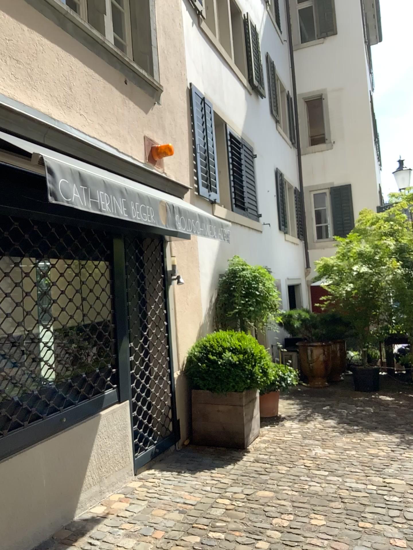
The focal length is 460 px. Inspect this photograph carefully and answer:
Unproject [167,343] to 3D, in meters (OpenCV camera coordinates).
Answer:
(-0.41, 0.73, 4.72)

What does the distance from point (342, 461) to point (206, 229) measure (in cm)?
236

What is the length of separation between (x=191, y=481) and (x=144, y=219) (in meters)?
2.20

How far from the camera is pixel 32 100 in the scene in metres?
2.94

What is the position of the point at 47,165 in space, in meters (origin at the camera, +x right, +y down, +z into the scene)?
(-0.73, -0.49, 2.08)

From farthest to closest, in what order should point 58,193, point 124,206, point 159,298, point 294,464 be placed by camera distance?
1. point 159,298
2. point 294,464
3. point 124,206
4. point 58,193

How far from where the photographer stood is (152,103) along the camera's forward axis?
458 centimetres

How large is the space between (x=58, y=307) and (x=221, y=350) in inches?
81.0

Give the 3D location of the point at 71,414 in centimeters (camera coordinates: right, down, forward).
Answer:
(-93, 97, 314)

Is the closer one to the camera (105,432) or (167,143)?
(105,432)

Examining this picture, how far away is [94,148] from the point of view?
129 inches

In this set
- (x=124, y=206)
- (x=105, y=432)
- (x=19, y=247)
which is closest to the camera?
(x=124, y=206)

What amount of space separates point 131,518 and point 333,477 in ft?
5.40

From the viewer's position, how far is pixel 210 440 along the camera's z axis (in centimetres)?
473

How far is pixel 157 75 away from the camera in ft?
15.5

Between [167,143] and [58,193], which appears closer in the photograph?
[58,193]

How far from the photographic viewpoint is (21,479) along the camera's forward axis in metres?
2.67

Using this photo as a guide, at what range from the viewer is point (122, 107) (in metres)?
4.03

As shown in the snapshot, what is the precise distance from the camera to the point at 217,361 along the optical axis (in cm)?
460

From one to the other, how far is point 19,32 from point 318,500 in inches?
146

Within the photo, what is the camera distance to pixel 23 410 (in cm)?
274

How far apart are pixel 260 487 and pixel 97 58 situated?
3.62 metres
